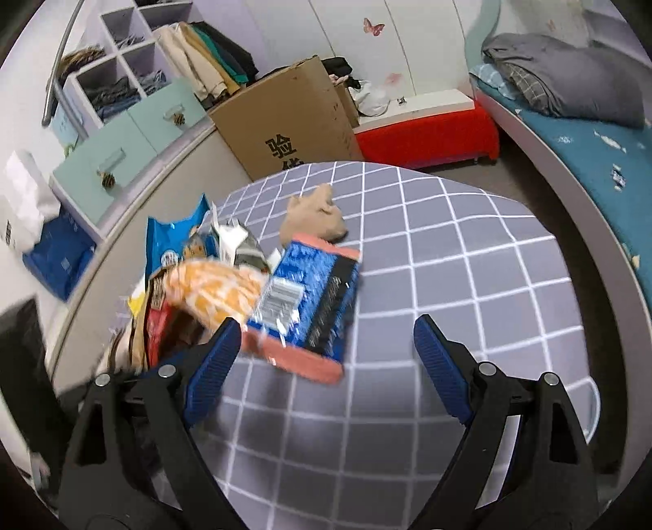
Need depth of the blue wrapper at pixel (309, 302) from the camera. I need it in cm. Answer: 14.1
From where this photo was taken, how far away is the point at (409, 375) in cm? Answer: 11.9
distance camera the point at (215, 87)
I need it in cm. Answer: 88.4
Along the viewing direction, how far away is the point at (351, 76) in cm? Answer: 113.7
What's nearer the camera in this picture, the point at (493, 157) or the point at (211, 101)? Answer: point at (211, 101)
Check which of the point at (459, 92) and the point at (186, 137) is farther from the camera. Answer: point at (459, 92)
